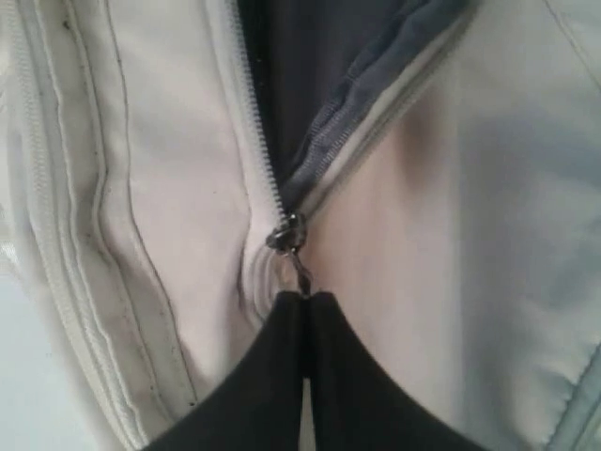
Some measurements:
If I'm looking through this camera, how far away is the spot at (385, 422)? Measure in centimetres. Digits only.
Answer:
6.5
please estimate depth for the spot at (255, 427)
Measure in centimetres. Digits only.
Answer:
6.4
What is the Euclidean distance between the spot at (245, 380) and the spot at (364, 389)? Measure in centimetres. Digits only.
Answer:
2.0
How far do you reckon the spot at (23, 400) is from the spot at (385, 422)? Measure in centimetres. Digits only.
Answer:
27.5
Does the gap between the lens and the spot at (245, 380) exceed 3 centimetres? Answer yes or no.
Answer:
yes
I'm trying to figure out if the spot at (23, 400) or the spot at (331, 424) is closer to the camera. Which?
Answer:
spot at (331, 424)
